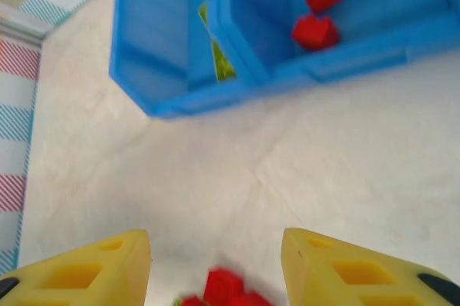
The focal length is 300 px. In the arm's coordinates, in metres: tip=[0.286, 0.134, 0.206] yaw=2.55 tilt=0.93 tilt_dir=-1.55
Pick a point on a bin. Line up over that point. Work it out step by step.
Bin: pixel (152, 60)
Spot straight below the gripper: (365, 220)
Gap right in the picture ≈ -0.199 m
Gap up in the picture ≈ 0.185 m
Picture right, in the arm's axes = (cos(yaw), sin(yaw)) = (cos(2.55), sin(2.55)) = (-0.830, 0.558)
Picture up, in the arm's axes = (-sin(yaw), cos(yaw)) = (-0.558, -0.830)
Move = gap right × picture right + gap up × picture up = -0.199 × (-0.830, 0.558) + 0.185 × (-0.558, -0.830) = (0.062, -0.265) m
Target = tip + move = (0.286, 0.134) + (0.062, -0.265) = (0.348, -0.131) m
Distance to move = √(0.062² + (-0.265)²) = 0.272 m
Lined up already (within 0.02 m)? 0.272 ≥ 0.02, so no
